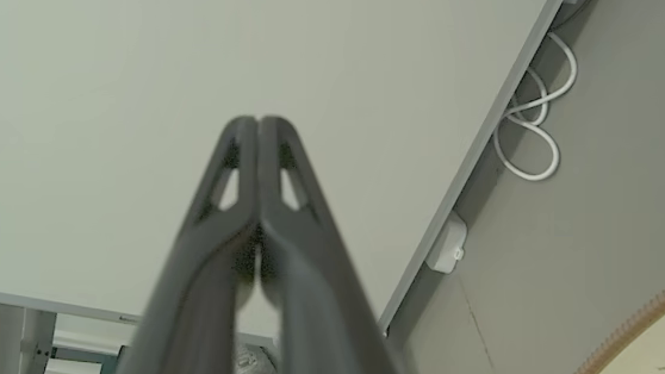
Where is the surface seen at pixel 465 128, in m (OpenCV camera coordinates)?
(0.187, -0.086, 0.854)

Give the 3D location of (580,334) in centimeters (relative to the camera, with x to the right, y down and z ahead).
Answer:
(28.8, 16.9, 74.4)

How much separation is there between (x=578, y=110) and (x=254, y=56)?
0.432 metres

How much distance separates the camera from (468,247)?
3.267 ft

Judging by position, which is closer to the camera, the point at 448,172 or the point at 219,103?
the point at 219,103

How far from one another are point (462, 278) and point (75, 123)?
64.9cm

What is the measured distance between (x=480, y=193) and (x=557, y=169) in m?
0.180

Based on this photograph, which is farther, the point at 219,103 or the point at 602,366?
the point at 219,103

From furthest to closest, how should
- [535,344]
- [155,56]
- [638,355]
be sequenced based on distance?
1. [535,344]
2. [155,56]
3. [638,355]

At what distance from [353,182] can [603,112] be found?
0.342 metres

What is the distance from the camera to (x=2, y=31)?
662mm

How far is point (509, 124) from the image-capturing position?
934mm

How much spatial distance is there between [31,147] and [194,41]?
28.1cm

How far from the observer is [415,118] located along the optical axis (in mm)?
830

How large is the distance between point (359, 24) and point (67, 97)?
0.395m

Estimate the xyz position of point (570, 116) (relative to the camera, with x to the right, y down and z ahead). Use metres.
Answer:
(0.314, -0.096, 0.807)

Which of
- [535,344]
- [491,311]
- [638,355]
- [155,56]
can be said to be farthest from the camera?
[491,311]

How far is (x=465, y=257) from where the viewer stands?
0.999 meters

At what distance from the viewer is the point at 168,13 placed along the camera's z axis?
681 mm

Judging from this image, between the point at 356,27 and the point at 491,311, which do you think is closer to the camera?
the point at 356,27

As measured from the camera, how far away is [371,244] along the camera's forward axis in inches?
37.85

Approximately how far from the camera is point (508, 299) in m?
0.879

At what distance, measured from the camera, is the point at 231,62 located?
734mm
